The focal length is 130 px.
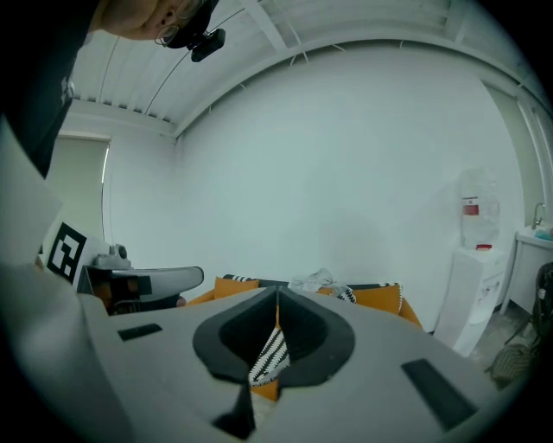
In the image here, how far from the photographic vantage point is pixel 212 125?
4.512 ft

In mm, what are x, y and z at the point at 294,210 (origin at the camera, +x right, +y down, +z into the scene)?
(130, -82, 963)

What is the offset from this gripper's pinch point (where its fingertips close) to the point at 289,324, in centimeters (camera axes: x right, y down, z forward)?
(1.6, 2.5, -2.1)

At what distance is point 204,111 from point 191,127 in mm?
354

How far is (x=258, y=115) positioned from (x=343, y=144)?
2.800 feet

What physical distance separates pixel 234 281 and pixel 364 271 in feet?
3.439

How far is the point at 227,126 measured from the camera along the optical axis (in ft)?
4.095

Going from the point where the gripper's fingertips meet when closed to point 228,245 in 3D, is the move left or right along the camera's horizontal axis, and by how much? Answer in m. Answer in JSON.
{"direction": "left", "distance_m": 0.488}

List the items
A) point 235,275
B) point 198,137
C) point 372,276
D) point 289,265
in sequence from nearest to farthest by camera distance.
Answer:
point 372,276
point 289,265
point 235,275
point 198,137

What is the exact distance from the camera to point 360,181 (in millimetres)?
744

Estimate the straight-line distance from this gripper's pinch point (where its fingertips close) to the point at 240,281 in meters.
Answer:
1.197

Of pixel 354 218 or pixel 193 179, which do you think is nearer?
pixel 354 218

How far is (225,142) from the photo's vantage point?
1266 millimetres

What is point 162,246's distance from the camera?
1.490 metres

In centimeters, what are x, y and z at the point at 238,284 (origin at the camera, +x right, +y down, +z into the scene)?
(-34.1, 55.0, 106.4)

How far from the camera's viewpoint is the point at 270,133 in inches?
40.01

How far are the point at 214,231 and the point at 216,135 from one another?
1152mm

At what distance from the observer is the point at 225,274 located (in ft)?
4.374

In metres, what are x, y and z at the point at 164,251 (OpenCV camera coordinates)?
(-1.589, 0.419, 1.499)

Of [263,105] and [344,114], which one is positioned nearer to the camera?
[344,114]

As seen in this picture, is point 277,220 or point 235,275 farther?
point 235,275

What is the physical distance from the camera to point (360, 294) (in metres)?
0.635

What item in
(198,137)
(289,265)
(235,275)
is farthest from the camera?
(198,137)

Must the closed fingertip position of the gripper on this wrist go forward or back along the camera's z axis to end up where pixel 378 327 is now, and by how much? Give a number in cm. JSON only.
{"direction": "back", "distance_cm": 6.5}

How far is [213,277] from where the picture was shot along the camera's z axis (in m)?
1.435

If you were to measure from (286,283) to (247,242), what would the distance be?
494 millimetres

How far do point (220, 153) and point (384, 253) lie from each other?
68.44 inches
